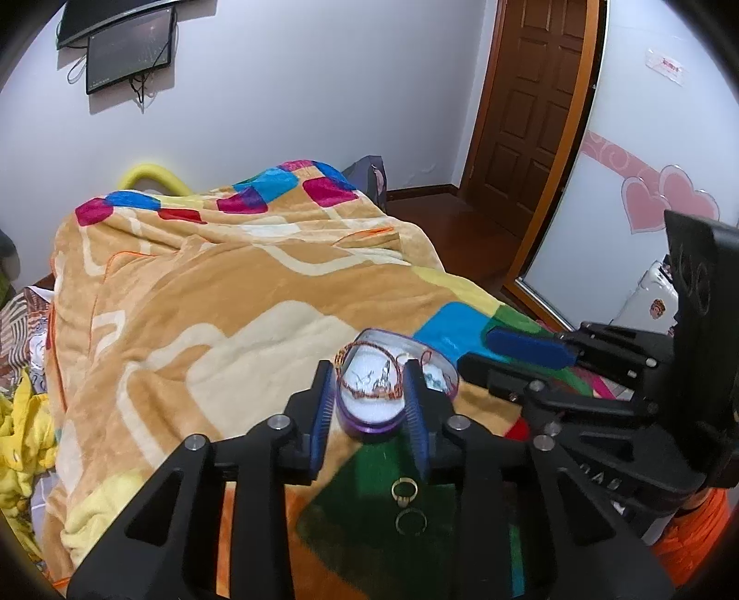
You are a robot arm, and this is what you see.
Is the spot at (x=357, y=267) more in the foreground than the spot at (x=583, y=253)? -> Yes.
Now determine: the spot at (x=418, y=185) or the spot at (x=325, y=218), which is farther from the camera? -> The spot at (x=418, y=185).
Tell me the distance from the viewpoint to the spot at (x=443, y=160). -> 1905 mm.
When you look at this photo, can you tell me which of the two, the spot at (x=178, y=105) or the spot at (x=175, y=346), is positioned farther away from the camera that took it? -> The spot at (x=178, y=105).
What's the straight distance from the spot at (x=357, y=267) over to the spot at (x=325, y=218)? -> 291 mm.
